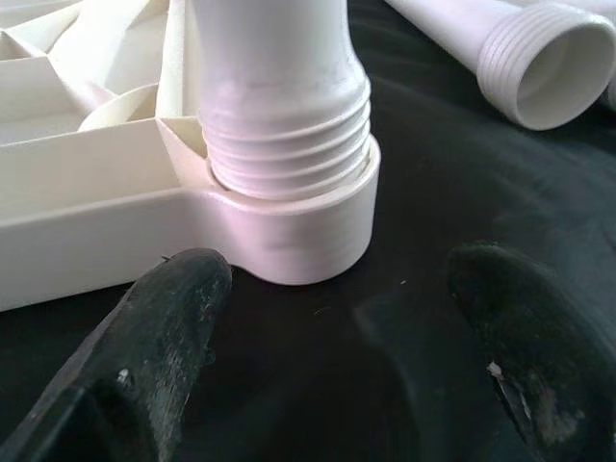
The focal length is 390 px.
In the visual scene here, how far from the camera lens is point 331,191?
10.5cm

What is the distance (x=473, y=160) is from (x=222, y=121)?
124 mm

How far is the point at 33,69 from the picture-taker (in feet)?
0.702

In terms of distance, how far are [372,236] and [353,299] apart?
0.090 ft

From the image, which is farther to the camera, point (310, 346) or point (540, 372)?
point (310, 346)

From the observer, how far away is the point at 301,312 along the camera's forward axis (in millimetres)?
128

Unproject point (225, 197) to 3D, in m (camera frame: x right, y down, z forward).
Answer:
(-0.023, -0.008, 0.108)

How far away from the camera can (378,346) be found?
11.9cm

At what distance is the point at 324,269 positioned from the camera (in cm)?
12.4

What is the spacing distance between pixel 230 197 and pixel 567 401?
8.5 cm

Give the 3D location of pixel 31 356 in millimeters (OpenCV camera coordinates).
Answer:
(-87, 41, 122)

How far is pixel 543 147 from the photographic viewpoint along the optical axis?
17.7 centimetres

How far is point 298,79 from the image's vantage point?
85 millimetres

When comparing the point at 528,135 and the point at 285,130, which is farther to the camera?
the point at 528,135

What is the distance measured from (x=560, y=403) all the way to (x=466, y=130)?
0.488ft

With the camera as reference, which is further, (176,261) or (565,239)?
(565,239)

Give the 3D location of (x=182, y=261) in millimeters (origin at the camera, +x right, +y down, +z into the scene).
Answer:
(-27, 8, 85)

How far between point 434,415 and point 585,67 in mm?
164

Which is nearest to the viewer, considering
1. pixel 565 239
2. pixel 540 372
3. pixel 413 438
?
pixel 540 372

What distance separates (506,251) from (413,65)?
187mm

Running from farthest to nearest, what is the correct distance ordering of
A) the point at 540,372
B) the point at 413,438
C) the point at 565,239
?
the point at 565,239, the point at 413,438, the point at 540,372

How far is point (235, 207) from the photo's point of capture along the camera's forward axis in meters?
0.106

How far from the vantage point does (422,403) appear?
0.106 m
